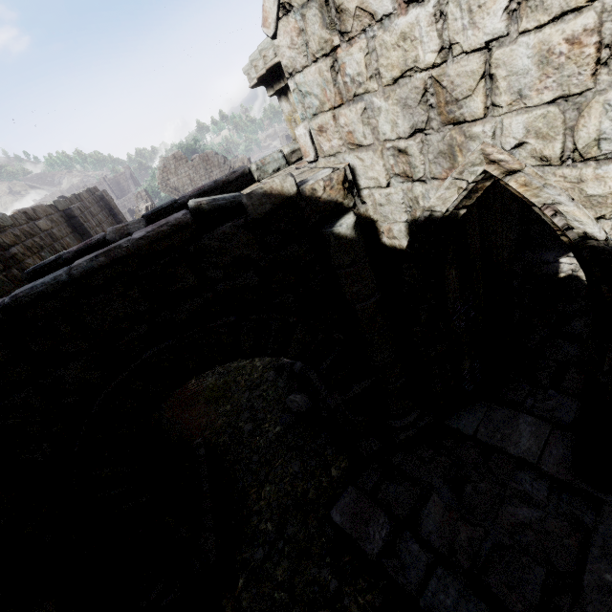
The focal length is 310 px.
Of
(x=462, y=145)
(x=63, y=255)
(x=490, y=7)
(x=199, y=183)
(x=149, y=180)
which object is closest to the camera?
(x=490, y=7)

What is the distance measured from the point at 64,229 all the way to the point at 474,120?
1390cm

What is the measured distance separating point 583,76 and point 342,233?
2016 mm

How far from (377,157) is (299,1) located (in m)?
1.43

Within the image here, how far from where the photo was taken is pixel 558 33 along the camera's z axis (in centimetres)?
177

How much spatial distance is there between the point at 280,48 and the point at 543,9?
2256 millimetres

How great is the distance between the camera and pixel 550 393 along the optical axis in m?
4.85

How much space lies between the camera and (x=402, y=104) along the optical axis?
2.60m

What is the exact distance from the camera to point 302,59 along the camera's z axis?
9.76ft

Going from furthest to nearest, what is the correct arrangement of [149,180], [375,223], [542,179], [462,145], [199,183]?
[149,180] > [199,183] > [375,223] > [462,145] > [542,179]

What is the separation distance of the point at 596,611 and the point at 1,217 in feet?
44.8

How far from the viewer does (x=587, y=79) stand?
180 cm

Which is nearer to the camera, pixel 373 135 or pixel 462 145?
pixel 462 145

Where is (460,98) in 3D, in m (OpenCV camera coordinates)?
(1.15, -1.55, 2.29)

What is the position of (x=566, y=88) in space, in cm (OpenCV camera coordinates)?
(160, -134, 188)

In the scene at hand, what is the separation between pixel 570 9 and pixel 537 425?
15.6 ft

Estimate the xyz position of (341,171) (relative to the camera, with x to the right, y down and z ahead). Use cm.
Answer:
(38, -143, 325)

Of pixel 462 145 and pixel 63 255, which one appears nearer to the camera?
pixel 462 145

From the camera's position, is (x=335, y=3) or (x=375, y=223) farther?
(x=375, y=223)

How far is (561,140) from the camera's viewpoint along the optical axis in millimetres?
2039

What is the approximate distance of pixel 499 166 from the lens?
235 centimetres

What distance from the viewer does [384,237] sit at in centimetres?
363

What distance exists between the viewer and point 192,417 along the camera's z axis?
8.48 m
